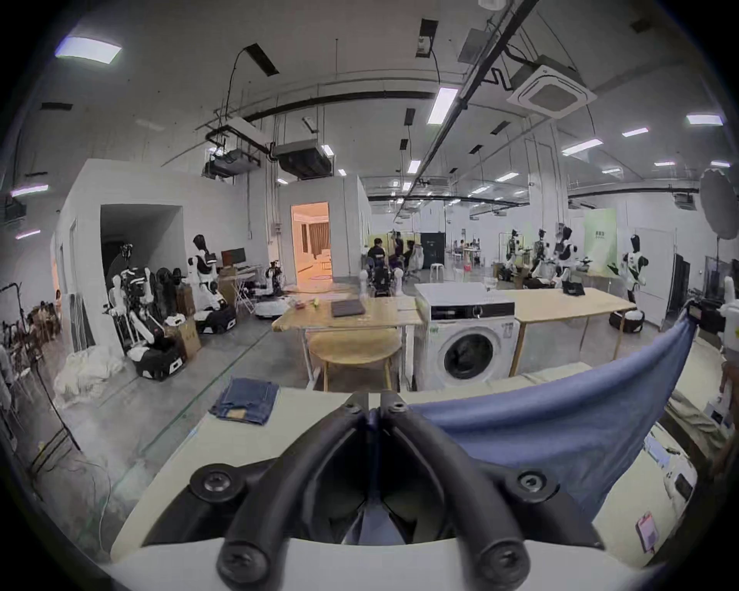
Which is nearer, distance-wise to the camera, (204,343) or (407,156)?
(204,343)

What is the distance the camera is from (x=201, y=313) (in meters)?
2.785

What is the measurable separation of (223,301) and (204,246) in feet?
3.024

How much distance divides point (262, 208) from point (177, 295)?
3.096 metres

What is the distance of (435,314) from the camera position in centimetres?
122.6

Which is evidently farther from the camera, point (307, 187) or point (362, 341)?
point (307, 187)

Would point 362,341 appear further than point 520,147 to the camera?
No

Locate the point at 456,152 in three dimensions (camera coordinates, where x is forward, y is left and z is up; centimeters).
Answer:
(723.9, -351.8, 584.2)

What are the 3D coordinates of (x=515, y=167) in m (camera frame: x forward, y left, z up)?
(5.402, -4.853, 4.273)

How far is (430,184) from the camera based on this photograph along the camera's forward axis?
718.7cm

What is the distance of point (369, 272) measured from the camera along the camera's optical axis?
279.0 cm

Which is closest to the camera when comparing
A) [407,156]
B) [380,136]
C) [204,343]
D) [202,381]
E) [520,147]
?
[202,381]

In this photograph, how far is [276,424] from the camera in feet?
2.297

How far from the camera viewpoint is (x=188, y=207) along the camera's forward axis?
3.236 m

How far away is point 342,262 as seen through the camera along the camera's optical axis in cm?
608.9

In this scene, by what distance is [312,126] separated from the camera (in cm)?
539.8

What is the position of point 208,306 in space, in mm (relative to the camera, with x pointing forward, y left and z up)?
(2980, 2659, -170)

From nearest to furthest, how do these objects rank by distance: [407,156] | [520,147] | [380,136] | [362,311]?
[362,311] < [520,147] < [380,136] < [407,156]

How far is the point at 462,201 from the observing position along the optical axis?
7.041 m

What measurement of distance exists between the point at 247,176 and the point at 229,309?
400.9 centimetres

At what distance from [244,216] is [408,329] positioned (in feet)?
18.378

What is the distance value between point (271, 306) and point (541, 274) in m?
5.874

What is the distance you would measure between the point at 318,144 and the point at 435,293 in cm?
456.7
